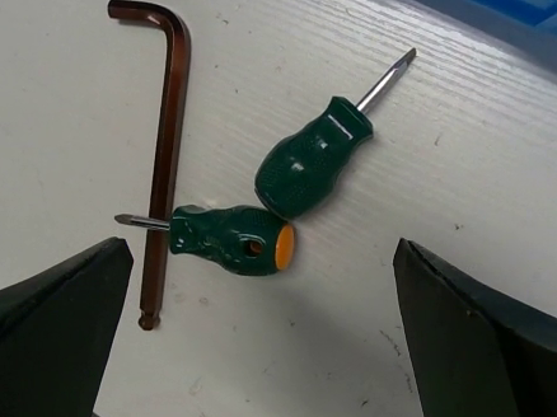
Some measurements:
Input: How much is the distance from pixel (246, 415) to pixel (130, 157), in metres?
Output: It comes to 0.158 metres.
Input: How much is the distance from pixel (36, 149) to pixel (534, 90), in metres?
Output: It comes to 0.270 metres.
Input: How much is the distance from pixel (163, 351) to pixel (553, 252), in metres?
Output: It comes to 0.212 metres.
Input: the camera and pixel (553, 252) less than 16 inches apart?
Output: yes
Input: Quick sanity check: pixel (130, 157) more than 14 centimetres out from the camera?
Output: yes
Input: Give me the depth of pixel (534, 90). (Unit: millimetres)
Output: Around 214 millimetres.
